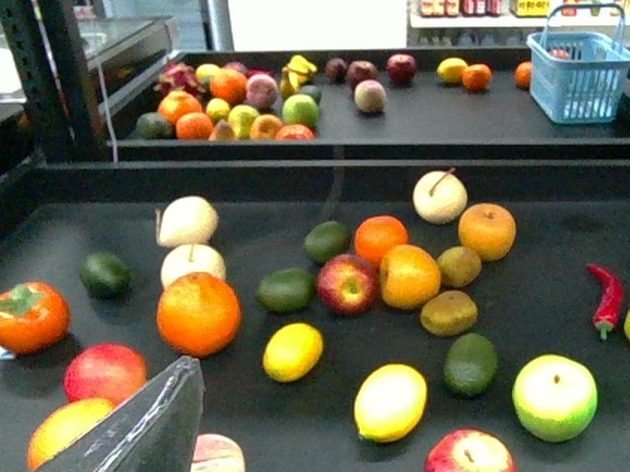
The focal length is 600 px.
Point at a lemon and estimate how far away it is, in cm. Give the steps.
Pixel: (296, 345)
Endpoints: (269, 375), (315, 328)
Apparent size = √((315 − 269)² + (375 − 328)²) = 66 px
Actual size ≈ 7.3 cm
Depth = focal length × actual size ÷ apparent size = 600 × 7.3 ÷ 66 = 66.4 cm
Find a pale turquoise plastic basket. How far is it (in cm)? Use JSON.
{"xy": [578, 90], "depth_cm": 143.4}
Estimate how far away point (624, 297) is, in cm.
81.4
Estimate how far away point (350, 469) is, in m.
0.57
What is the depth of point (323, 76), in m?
1.91
